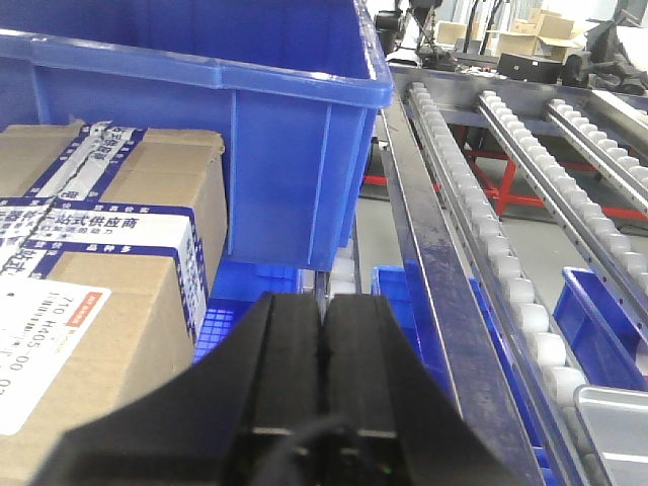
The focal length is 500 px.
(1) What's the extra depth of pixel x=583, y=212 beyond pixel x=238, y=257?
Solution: 19.4cm
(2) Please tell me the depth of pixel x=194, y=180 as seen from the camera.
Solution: 31.9cm
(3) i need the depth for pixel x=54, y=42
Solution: 30.8cm
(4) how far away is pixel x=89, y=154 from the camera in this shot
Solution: 33.0cm
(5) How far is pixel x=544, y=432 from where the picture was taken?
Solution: 36.7cm
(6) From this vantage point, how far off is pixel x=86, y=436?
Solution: 6.1cm
